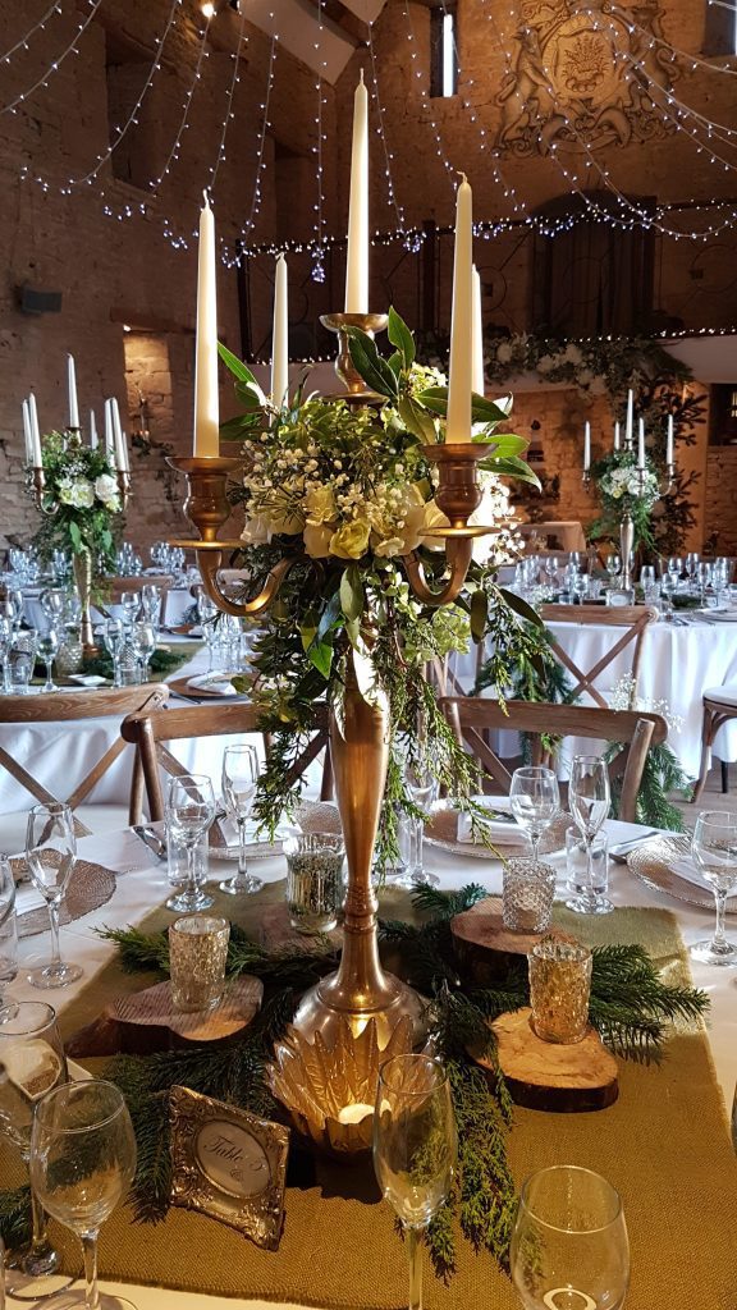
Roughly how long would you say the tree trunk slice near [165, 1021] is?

0.20 metres

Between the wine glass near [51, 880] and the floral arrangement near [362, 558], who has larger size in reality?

the floral arrangement

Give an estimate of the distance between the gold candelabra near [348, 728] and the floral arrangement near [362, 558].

0.17 metres

